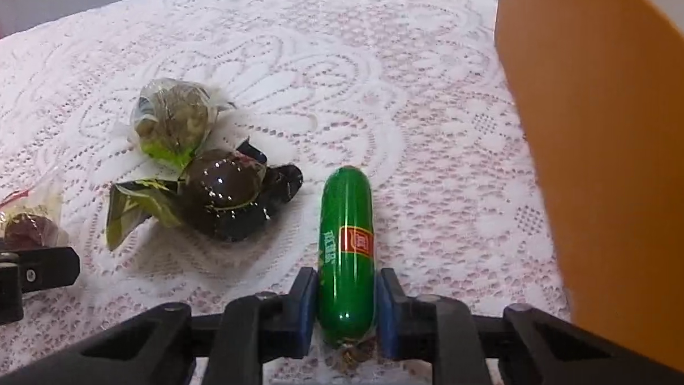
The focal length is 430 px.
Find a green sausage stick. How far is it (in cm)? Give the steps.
Position in the image: (347, 208)
Edge pixels: (318, 256), (373, 256)
Size in pixels = 373 − 318 = 55 px
Actual size ≈ 1.9 cm
Depth = focal length × actual size / size in pixels = 430 × 1.9 / 55 = 14.9 cm
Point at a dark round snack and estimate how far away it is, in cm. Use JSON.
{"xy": [29, 231], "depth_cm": 16.1}
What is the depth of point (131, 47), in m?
0.361
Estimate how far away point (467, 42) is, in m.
0.313
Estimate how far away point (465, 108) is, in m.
0.255
